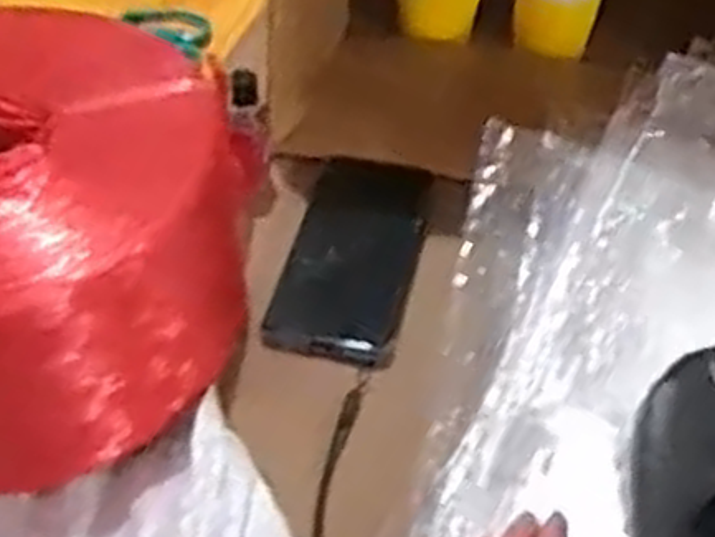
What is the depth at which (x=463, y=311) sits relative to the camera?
0.68m

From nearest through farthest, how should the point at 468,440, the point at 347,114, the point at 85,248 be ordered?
1. the point at 85,248
2. the point at 468,440
3. the point at 347,114

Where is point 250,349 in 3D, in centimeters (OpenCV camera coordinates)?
(-6.0, 4.6, 71.5)

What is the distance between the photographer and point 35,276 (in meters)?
0.59

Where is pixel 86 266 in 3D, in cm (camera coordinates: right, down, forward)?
(-12.3, -0.1, 58.6)

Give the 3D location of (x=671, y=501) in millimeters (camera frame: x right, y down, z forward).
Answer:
(148, 109, 580)

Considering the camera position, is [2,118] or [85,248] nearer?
[85,248]

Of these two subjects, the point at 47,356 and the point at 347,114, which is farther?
the point at 347,114

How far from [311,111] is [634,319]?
0.954ft

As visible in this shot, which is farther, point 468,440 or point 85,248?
point 468,440

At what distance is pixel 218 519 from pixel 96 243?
0.15 meters

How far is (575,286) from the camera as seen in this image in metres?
0.70

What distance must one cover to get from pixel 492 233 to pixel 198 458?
20.4 cm

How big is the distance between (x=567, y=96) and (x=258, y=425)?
37.6cm

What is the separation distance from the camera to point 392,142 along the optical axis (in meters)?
0.88

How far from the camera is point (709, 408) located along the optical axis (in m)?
0.62

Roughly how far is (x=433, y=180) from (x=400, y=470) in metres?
0.26

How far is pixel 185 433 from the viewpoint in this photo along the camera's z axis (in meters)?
0.65

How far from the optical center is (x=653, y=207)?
0.73 metres

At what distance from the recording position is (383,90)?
908 millimetres

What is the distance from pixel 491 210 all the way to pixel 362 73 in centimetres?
24.3

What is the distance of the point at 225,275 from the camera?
2.196 feet

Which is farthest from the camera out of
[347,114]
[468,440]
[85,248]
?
[347,114]
